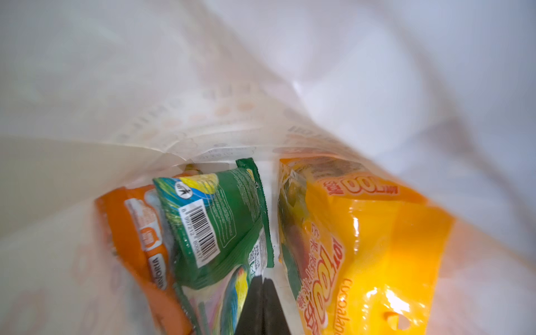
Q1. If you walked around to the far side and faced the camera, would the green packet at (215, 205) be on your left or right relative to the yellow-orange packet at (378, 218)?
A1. right

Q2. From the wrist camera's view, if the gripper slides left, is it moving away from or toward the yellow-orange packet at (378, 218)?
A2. away from

